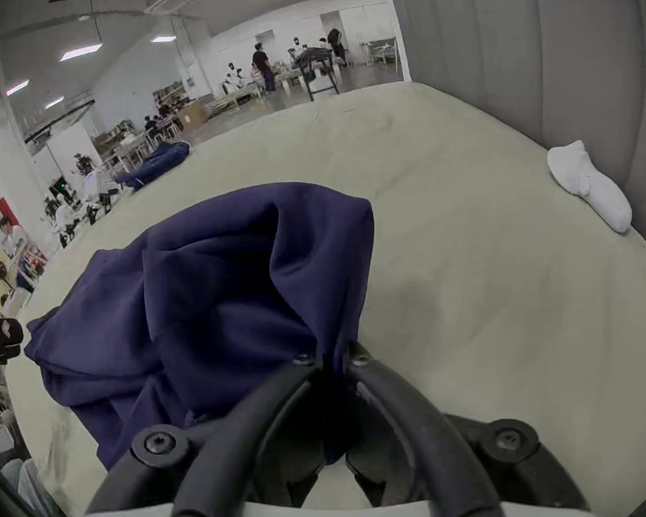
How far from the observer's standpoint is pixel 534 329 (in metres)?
0.112

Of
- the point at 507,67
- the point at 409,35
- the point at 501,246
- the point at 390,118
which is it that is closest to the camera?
the point at 501,246

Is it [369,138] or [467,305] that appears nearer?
[467,305]

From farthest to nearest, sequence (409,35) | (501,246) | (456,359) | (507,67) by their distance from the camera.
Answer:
(409,35)
(507,67)
(501,246)
(456,359)

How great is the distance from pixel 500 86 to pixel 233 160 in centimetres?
55.9

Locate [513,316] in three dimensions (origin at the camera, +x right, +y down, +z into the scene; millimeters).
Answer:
(125, 42, 124)

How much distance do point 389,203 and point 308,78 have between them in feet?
9.857

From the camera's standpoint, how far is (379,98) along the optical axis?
0.545 meters

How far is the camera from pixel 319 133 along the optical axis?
0.440 m

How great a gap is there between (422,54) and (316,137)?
1.527 feet

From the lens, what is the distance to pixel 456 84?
39.9cm

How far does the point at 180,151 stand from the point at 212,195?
48.9 cm

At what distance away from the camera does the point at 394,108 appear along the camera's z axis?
1.468 ft

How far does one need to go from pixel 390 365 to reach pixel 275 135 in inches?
21.80

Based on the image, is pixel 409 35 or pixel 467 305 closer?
pixel 467 305

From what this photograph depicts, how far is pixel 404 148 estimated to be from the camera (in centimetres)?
30.9

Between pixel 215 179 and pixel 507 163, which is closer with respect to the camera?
pixel 507 163

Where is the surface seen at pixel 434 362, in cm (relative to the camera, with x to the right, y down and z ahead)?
(6.6, 6.4, 12.7)

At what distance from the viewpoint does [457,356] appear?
124mm

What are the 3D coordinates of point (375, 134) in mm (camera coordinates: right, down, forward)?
(89, -212, 368)

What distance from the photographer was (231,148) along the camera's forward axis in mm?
569

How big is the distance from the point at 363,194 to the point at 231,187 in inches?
9.45

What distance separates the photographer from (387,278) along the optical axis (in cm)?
17.7
